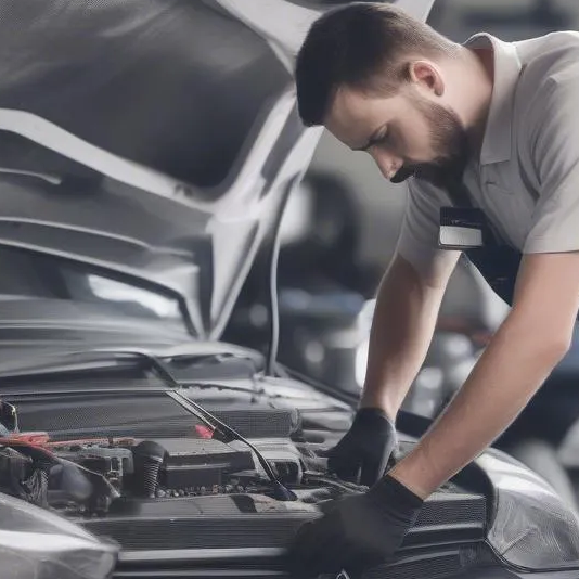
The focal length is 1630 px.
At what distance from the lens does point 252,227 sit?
326cm

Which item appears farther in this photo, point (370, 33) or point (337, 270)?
point (337, 270)

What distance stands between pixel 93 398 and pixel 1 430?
0.99 feet

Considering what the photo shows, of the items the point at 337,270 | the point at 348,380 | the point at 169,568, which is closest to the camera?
the point at 169,568

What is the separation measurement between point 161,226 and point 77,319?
0.92 ft

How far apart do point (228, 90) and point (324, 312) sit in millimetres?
2701

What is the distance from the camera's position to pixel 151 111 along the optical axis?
305 cm

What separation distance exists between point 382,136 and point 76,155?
825 millimetres

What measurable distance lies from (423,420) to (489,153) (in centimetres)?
75

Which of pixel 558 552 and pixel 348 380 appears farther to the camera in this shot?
pixel 348 380

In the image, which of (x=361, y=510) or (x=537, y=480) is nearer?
(x=361, y=510)

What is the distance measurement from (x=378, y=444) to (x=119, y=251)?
2.52 ft

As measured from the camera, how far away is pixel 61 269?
3196 mm

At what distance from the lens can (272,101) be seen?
9.95 ft

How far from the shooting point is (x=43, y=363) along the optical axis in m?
2.82

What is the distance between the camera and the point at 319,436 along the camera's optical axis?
9.66ft

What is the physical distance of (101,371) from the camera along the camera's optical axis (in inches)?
115

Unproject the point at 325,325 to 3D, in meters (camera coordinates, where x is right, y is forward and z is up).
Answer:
(0.13, 5.63, -0.13)

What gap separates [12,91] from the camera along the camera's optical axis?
2.91 metres

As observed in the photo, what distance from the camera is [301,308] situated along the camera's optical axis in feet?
19.0

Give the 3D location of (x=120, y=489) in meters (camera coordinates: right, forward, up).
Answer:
(-0.25, 2.42, -0.30)

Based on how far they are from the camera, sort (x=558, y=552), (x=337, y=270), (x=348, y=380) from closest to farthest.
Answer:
1. (x=558, y=552)
2. (x=348, y=380)
3. (x=337, y=270)

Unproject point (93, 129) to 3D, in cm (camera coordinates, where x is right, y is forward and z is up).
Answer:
(-37, 304, 30)
